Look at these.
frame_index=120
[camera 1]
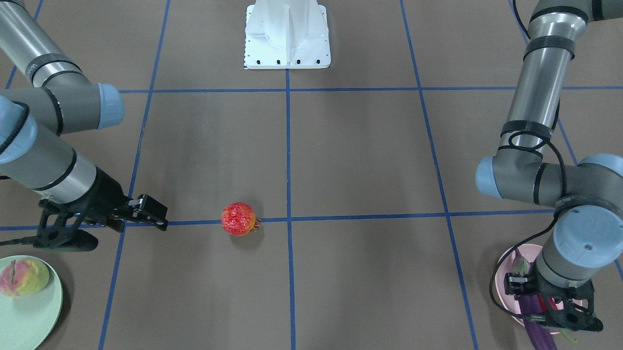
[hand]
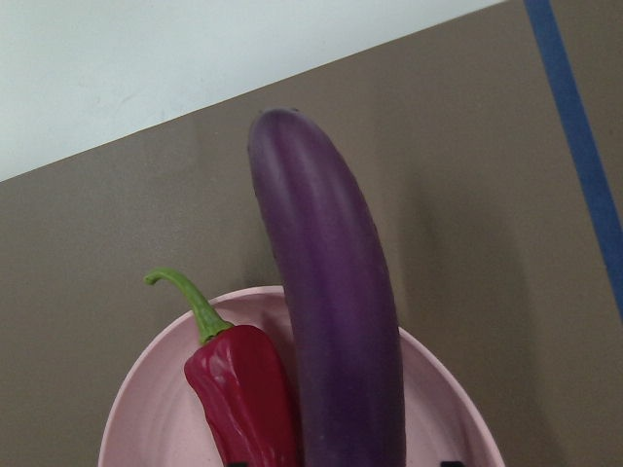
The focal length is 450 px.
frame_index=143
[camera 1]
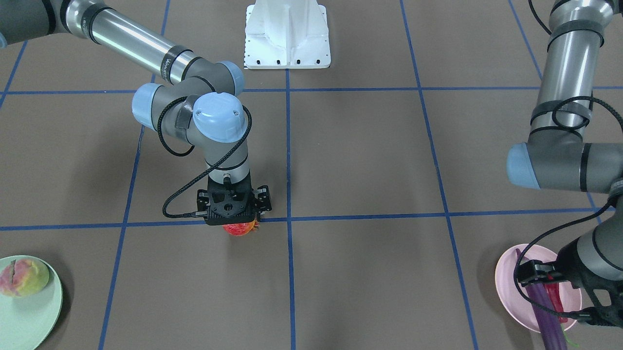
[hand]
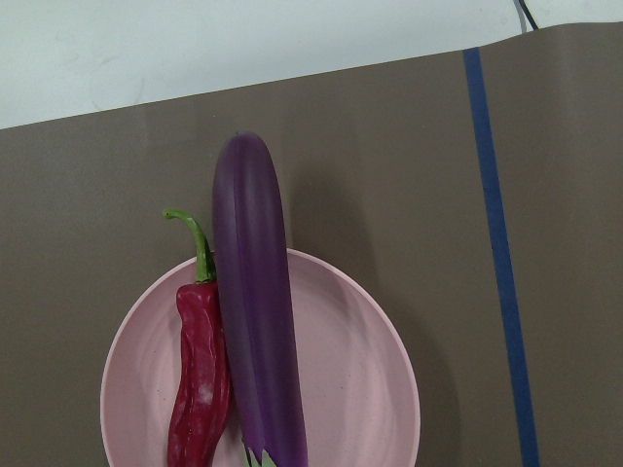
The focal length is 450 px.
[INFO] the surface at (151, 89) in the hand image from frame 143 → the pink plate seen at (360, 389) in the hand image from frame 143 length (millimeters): 347
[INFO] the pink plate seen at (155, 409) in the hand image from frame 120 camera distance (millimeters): 244
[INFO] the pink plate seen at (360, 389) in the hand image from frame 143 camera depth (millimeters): 289
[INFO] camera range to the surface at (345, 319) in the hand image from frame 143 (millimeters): 293
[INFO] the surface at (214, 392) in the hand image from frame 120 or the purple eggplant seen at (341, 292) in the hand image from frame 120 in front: purple eggplant seen at (341, 292) in the hand image from frame 120
